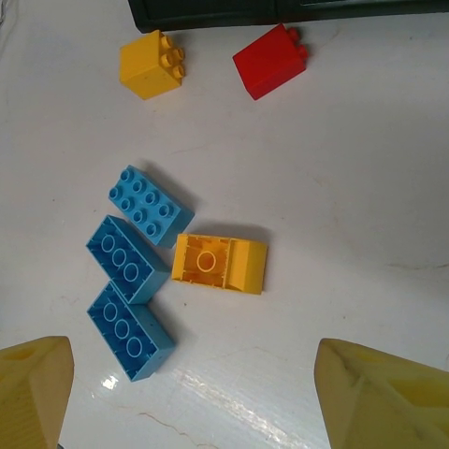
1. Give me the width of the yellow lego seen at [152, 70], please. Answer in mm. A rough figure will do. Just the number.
56
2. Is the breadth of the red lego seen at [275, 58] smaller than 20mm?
nope
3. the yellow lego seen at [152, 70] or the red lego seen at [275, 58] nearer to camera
red lego
